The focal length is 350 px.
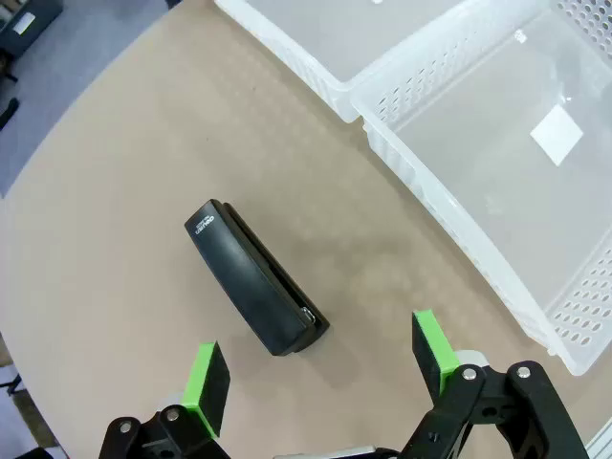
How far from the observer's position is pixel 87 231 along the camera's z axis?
0.280 metres

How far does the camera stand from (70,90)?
4.208 feet

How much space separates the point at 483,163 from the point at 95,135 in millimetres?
350

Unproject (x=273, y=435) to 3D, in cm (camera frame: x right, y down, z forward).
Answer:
(-2.5, 15.4, 23.6)

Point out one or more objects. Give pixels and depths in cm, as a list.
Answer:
- black stapler [255,279]: 20.4 cm

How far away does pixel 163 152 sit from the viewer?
0.904 ft

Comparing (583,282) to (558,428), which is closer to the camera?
(558,428)

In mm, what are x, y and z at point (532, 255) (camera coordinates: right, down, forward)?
(169, 15, 222)

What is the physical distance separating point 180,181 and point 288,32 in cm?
15.9

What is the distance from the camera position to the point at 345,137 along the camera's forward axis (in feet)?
0.832

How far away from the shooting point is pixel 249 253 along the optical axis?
21.1cm

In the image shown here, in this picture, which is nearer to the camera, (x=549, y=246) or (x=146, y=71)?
(x=549, y=246)

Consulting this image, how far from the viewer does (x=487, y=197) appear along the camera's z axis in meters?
0.232

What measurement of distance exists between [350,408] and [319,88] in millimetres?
230

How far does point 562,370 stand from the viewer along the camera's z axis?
20.7 cm

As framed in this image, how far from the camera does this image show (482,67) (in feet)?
0.792

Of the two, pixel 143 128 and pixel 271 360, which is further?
pixel 143 128

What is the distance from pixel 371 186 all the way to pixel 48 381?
37.5 centimetres
